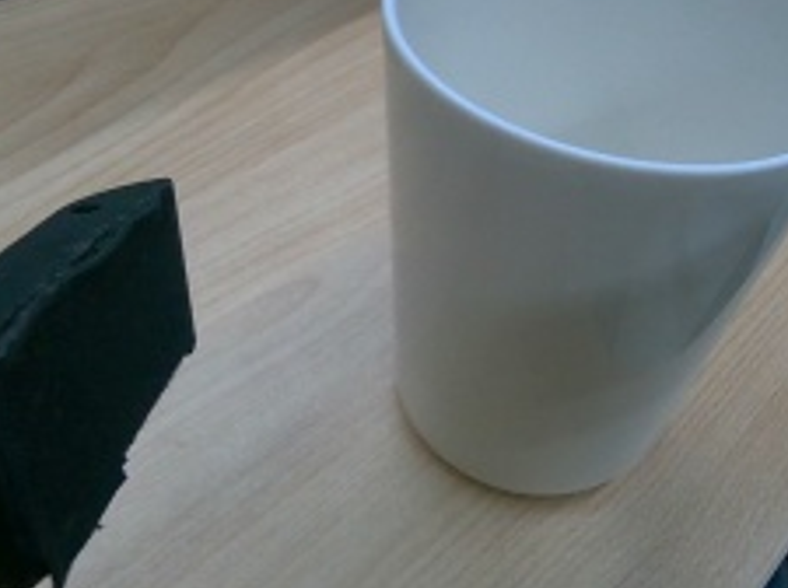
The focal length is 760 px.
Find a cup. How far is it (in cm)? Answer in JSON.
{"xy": [607, 180], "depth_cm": 9.4}
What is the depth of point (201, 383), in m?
0.180
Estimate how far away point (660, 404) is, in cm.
14.5
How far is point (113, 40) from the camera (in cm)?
26.6
